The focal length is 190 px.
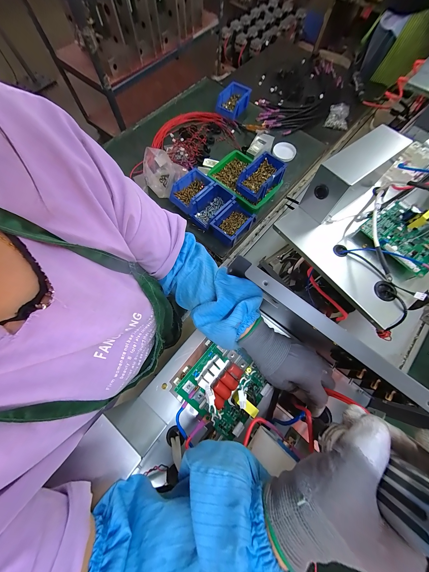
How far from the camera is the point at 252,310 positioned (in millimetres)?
278

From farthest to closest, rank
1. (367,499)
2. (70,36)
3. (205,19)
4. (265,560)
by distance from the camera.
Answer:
(205,19) → (70,36) → (265,560) → (367,499)

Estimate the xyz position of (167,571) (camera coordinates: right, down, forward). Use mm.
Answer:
(-37, 226, 147)

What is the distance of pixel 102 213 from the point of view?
0.600ft

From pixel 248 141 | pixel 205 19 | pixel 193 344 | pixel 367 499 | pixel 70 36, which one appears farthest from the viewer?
pixel 205 19

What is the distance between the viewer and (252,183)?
2.312 ft

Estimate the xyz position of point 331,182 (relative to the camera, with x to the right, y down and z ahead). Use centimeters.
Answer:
(22.4, -19.8, 37.2)

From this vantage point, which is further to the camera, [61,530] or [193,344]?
[193,344]

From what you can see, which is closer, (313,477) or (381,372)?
(313,477)

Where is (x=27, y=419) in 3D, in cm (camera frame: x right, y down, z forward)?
(-15.2, 10.8, 15.1)

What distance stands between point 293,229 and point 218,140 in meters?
0.679

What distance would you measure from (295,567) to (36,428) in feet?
0.739

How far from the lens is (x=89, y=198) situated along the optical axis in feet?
0.560

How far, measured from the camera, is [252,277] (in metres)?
0.241

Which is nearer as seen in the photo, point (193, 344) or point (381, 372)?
point (381, 372)

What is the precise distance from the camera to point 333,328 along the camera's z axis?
8.54 inches

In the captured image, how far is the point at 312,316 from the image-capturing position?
8.77 inches

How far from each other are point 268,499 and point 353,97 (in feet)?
5.230

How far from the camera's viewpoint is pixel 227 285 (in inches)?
11.46

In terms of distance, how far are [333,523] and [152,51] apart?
232.7cm

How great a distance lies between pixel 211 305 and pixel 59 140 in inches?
8.58

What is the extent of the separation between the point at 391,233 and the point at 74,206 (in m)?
0.559

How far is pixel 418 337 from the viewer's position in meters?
0.642
